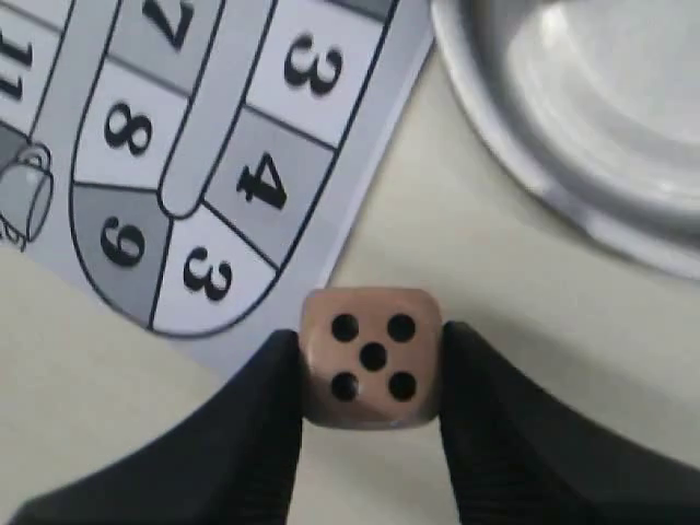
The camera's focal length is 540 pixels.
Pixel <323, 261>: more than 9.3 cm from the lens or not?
Yes
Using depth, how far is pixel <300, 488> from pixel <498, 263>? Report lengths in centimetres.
Roughly 11.7 cm in a straight line.
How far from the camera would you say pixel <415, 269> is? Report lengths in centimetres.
It's roughly 19.6 cm from the lens.
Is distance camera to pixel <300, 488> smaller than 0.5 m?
Yes
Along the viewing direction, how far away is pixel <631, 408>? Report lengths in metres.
0.179 m, roughly.
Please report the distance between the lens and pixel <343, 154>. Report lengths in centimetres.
I'd say 20.1 cm.
